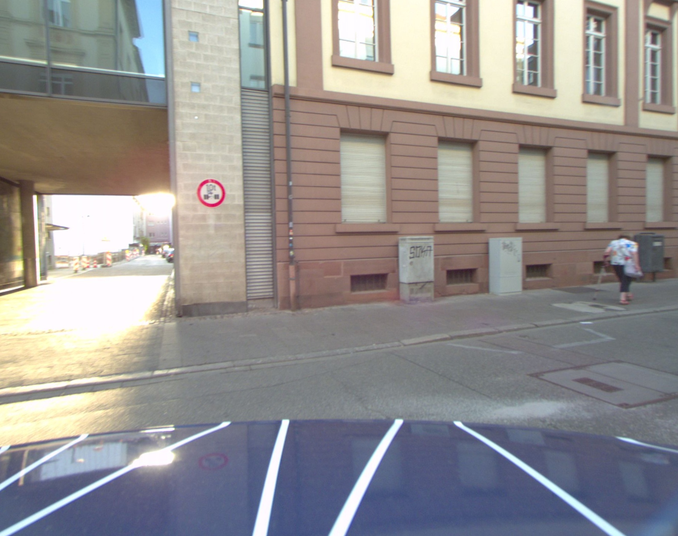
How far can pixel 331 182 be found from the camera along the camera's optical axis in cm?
732

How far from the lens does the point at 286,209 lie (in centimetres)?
684

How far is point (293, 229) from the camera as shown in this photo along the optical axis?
7024 millimetres

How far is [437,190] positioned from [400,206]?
3.73 feet

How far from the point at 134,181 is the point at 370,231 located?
1005 centimetres

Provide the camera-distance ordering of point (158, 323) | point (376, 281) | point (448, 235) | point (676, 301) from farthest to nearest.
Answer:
point (676, 301), point (448, 235), point (376, 281), point (158, 323)

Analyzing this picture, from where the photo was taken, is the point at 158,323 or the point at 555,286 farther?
the point at 555,286

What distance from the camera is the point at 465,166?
927cm

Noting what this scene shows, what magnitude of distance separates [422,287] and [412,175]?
2.67 metres

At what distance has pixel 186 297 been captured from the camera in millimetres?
6226

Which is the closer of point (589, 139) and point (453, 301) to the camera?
point (453, 301)

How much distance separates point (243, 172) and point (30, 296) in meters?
9.66

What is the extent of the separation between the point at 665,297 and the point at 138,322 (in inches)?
514

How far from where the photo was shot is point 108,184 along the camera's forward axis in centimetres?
1242

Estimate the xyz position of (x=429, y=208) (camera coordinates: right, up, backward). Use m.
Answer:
(2.10, 1.47, -8.59)

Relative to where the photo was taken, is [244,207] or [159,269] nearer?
[244,207]

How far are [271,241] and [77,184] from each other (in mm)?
10718

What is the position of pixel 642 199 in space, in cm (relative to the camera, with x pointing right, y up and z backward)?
(937, 220, -1222)

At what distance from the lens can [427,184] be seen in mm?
8509

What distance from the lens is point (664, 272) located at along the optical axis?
461 inches

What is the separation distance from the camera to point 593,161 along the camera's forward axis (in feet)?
37.5

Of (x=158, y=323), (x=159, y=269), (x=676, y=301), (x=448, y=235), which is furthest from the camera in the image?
(x=159, y=269)

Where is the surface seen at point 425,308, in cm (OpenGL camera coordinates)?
(190, -91, -824)
